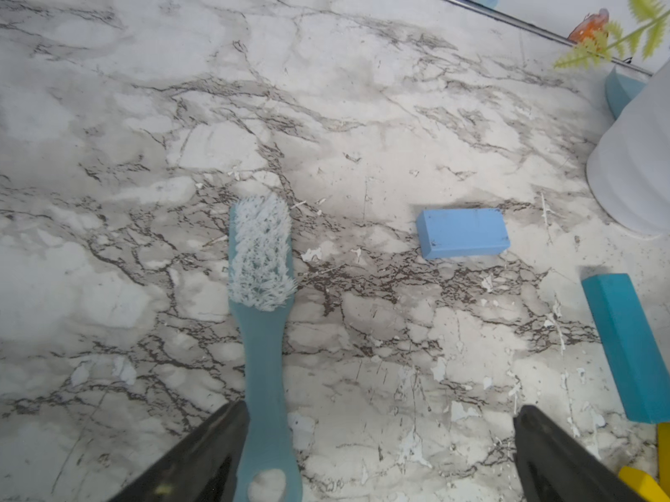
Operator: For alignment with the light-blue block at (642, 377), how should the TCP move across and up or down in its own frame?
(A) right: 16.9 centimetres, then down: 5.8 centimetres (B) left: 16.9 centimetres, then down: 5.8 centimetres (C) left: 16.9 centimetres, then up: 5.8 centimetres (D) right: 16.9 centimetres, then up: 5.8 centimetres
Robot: (A) right: 16.9 centimetres, then down: 5.8 centimetres
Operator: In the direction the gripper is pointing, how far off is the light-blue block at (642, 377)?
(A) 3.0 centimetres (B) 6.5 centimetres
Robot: (B) 6.5 centimetres
